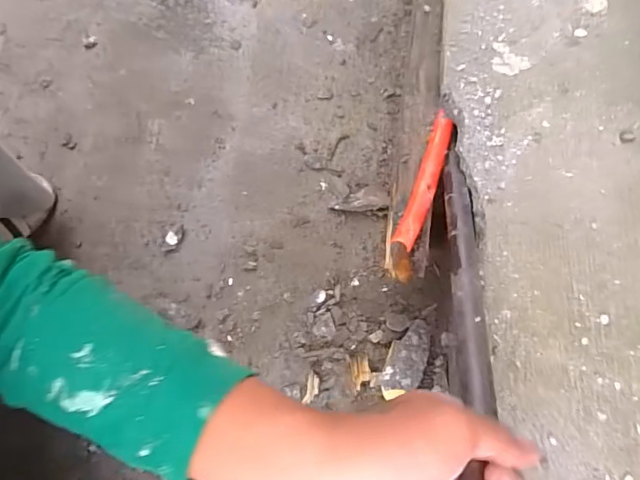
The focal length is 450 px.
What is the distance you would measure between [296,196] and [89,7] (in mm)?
494

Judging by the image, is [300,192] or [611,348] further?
[300,192]

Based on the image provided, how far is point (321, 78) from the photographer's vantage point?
24.04 inches

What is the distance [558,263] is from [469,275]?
96 mm

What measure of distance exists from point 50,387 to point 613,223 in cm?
45.7

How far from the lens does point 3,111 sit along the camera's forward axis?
2.190 ft

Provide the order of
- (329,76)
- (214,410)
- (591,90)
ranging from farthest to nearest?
(329,76) > (591,90) > (214,410)

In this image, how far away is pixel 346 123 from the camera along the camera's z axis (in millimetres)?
592

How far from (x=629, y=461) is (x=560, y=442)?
5.2 centimetres

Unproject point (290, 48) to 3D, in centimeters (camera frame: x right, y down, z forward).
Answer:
(-4.2, -27.1, 63.1)

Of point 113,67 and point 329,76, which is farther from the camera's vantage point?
point 113,67

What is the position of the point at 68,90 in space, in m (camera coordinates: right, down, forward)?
(-0.381, -0.226, 0.674)

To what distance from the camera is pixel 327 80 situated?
61.1 centimetres

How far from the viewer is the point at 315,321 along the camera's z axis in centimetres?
50.9

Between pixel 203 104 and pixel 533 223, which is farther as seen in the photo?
pixel 203 104

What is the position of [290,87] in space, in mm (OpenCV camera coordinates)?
(-40, -207, 603)

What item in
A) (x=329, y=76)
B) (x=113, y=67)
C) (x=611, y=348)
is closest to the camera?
(x=611, y=348)

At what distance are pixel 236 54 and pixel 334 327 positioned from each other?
463mm

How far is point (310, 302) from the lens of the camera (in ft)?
1.69

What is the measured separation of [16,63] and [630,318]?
0.86 m

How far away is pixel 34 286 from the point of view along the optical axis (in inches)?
10.88

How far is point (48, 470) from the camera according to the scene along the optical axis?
526 mm

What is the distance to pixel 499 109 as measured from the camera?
0.43m
